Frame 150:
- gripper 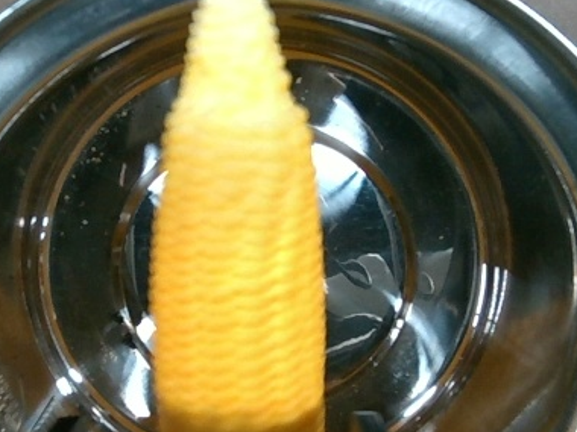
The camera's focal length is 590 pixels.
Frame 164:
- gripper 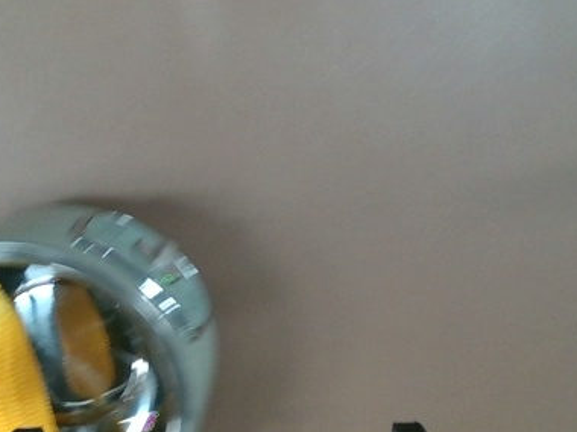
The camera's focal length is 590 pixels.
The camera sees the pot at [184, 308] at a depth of 41.3 cm.
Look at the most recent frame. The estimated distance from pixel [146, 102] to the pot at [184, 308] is 17.8 cm.
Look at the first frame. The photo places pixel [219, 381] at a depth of 15.2 cm.
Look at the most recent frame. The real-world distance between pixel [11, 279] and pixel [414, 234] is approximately 32.1 cm.
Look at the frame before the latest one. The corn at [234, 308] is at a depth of 14.9 cm.
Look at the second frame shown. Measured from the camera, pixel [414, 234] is 51.0 cm away.
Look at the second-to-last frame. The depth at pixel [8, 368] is 20.1 cm.
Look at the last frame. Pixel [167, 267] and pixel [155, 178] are 9.9 cm apart.
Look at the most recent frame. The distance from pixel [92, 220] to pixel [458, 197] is 29.9 cm.
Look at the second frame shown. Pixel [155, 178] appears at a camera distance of 49.2 cm.
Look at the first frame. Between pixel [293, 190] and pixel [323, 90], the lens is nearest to pixel [293, 190].
